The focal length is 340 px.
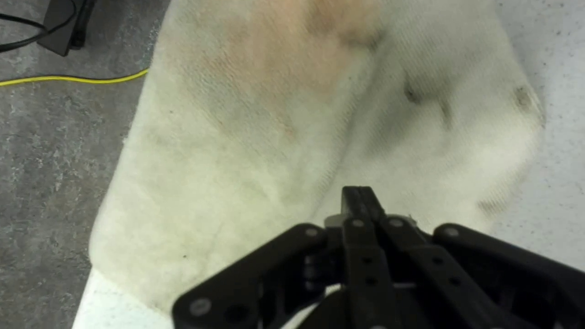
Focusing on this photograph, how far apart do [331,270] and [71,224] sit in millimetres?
1324

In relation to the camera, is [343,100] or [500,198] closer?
[343,100]

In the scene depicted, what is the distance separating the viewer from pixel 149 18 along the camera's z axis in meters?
0.941

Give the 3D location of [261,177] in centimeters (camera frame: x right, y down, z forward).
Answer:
(-2.0, 0.7, 20.4)

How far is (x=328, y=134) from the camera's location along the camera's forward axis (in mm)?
199

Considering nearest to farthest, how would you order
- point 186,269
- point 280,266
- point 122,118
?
point 280,266 < point 186,269 < point 122,118

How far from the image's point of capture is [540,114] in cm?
20.6

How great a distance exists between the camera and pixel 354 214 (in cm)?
13.8

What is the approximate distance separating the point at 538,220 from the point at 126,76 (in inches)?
41.55

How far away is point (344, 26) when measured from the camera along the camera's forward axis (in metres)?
0.176

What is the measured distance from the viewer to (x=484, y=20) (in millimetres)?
183

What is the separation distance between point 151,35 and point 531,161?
3.272 feet

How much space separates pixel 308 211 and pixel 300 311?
106mm

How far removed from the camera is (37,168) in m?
1.082

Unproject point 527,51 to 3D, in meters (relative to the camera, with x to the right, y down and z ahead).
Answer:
(0.134, -0.065, 0.193)

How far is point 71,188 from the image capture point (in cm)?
111.9

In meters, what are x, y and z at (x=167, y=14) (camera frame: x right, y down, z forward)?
(-0.061, -0.073, 0.162)

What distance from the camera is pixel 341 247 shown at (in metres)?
0.120

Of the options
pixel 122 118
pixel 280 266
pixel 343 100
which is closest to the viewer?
pixel 280 266

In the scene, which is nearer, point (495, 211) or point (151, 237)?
point (151, 237)

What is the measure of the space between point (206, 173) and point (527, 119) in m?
0.195

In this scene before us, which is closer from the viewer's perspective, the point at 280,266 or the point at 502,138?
the point at 280,266

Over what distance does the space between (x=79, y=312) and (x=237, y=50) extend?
0.684 feet
